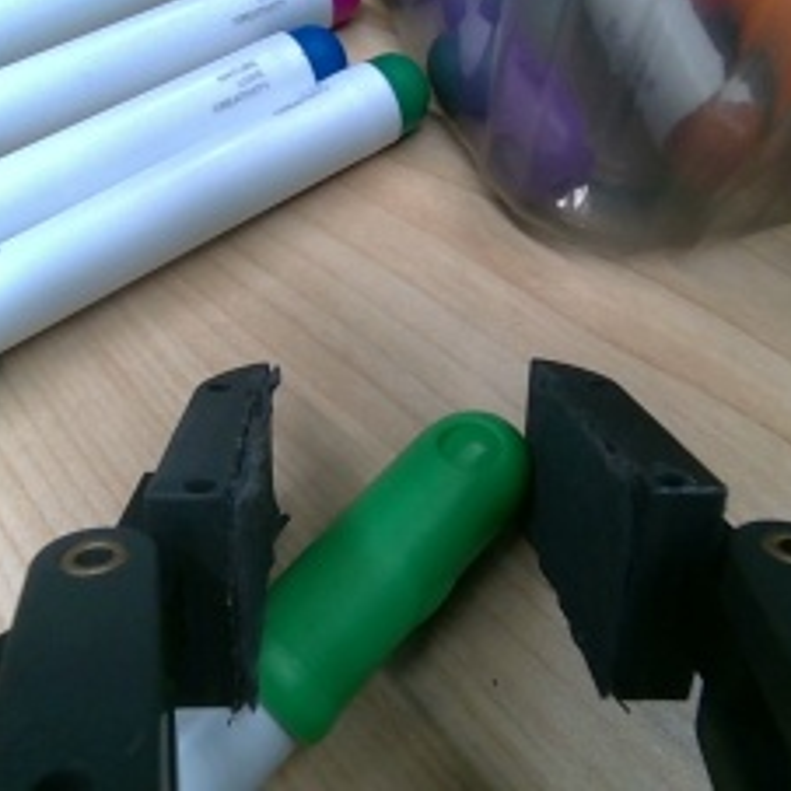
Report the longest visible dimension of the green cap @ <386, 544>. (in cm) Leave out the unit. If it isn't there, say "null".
3.9
